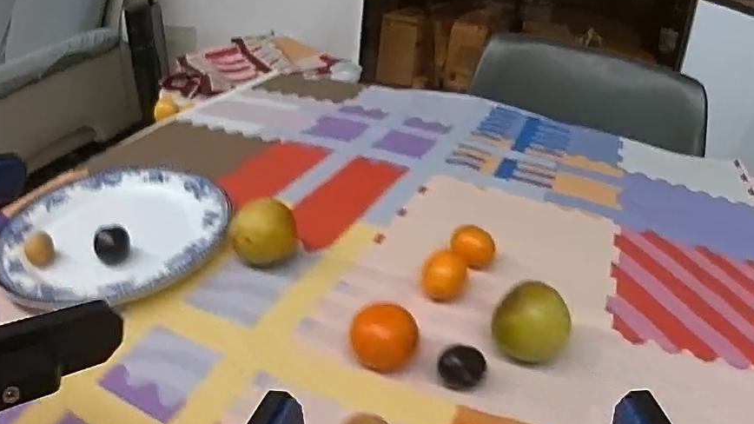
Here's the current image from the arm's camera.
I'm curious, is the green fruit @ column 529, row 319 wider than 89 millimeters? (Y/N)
N
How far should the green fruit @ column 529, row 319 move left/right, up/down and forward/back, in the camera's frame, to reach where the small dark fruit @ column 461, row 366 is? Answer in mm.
39 millimeters to the left, then 24 millimeters down, then 13 millimeters back
